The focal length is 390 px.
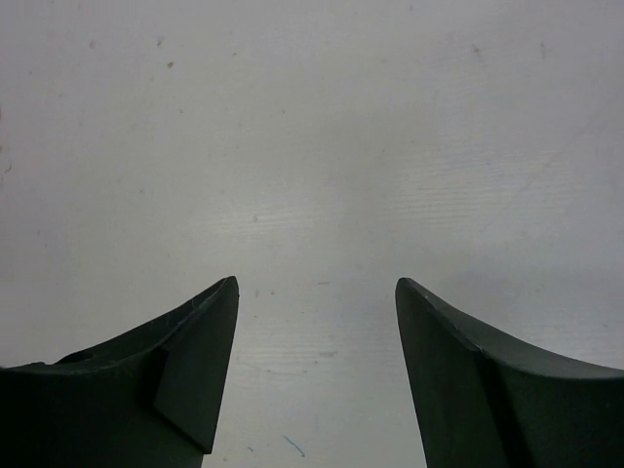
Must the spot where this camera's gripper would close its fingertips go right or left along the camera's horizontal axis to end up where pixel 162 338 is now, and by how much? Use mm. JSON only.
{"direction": "left", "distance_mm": 34}

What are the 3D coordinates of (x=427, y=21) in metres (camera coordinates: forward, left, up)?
(0.278, -0.079, 0.160)

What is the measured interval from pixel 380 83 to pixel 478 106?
0.07m

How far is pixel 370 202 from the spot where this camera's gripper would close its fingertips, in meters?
0.16

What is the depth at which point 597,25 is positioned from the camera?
0.24 meters

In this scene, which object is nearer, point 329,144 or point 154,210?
point 329,144

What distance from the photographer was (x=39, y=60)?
0.42m

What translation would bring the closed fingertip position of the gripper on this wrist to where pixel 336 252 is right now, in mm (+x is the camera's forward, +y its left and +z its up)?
(158, -15, 8)

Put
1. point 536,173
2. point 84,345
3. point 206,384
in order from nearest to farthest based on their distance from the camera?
point 206,384 → point 536,173 → point 84,345

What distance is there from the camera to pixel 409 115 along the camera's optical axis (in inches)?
11.22

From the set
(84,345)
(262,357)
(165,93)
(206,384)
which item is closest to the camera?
(206,384)

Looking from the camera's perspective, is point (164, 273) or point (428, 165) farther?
point (164, 273)

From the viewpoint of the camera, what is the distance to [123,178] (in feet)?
1.25

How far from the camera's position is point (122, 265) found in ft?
1.26

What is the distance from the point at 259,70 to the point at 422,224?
0.19 metres

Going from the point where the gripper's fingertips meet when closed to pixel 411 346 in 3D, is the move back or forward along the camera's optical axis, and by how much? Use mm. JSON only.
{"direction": "back", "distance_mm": 21}

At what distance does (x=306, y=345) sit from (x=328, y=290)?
5.1 centimetres

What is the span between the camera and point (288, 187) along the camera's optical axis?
1.050 feet

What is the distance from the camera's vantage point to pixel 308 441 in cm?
32.0

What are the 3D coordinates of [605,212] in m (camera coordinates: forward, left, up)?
(0.244, -0.184, 0.018)

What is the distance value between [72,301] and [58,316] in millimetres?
29

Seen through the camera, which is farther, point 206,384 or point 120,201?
point 120,201

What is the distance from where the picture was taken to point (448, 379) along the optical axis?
0.09 m

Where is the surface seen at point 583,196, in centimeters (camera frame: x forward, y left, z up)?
(24.8, -17.3, 2.9)

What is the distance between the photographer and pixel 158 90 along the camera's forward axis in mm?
363

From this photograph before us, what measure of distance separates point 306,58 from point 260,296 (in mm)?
202

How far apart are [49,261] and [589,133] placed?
0.52 m
